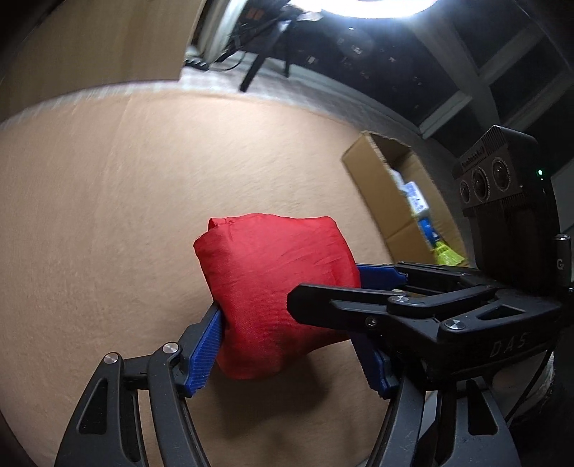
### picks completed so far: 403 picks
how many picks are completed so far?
403 picks have been completed so far.

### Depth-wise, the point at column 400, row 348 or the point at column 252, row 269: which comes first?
the point at column 400, row 348

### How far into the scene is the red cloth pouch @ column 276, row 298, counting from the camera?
around 10.9 centimeters

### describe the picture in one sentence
A black gripper holds a crumpled red item at a light wooden table, with an open cardboard box of small things on the right and a bright lamp at the top.

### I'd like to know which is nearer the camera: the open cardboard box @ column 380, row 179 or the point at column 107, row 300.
the point at column 107, row 300

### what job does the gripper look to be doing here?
It seems to be handling a soft red item above or on the table.

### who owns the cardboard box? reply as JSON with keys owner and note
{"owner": null, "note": "can't tell who owns it from a photo"}

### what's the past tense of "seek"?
It's "sought".

